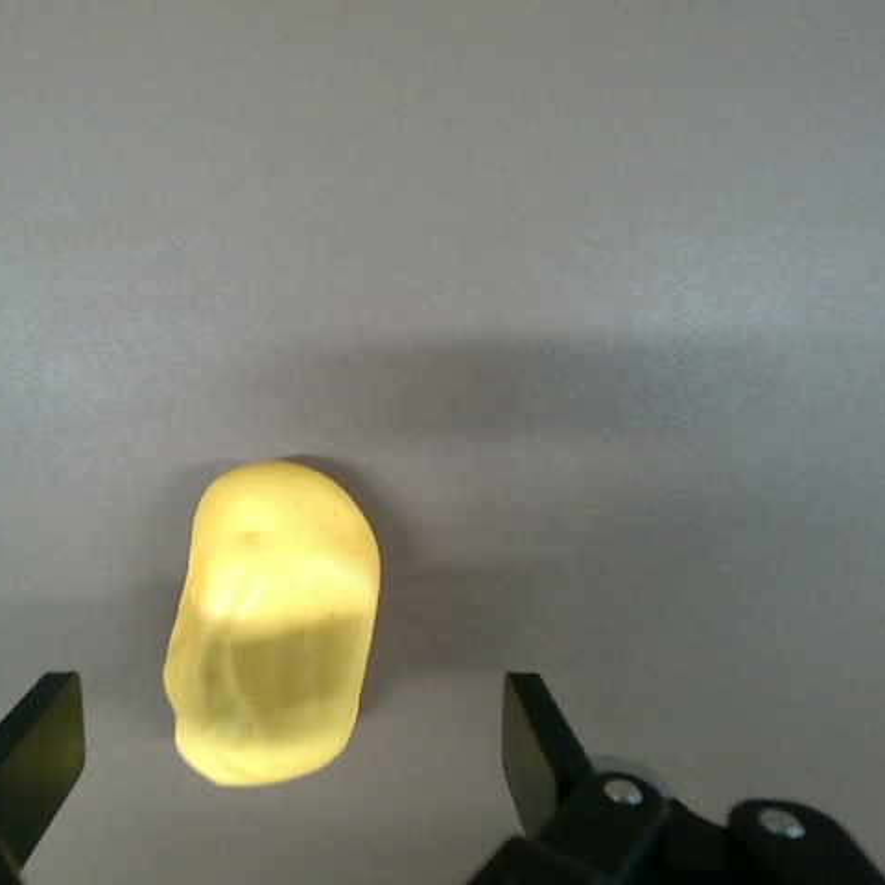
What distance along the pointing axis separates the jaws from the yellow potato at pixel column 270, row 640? Approx. 0.7 inches.
